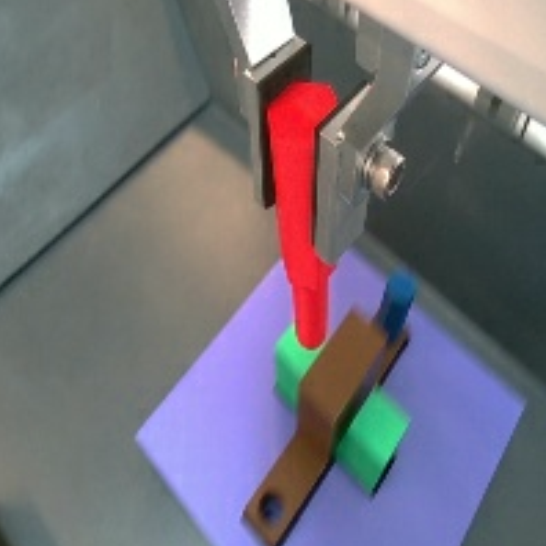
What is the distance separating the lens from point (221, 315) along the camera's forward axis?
454 millimetres

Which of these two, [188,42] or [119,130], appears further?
[188,42]

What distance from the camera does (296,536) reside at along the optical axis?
0.311m

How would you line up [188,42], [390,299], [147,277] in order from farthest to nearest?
[188,42] > [147,277] > [390,299]

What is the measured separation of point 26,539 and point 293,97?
1.247 feet

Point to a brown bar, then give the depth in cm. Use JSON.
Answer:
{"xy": [324, 423], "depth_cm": 27.8}

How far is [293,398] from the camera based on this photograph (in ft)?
1.112

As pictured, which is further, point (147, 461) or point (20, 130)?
point (20, 130)

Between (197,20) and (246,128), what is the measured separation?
0.370ft

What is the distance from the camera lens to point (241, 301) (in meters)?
0.460

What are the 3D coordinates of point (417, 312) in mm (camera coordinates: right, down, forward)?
(133, 28, 389)

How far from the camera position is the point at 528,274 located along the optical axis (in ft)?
1.187

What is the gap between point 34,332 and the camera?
45.0cm

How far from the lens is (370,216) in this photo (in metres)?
0.476

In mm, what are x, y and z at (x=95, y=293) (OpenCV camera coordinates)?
(-192, 17, 469)

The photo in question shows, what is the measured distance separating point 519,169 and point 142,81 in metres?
0.436

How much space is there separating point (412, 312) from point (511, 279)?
9.0cm

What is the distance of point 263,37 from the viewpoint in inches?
5.22
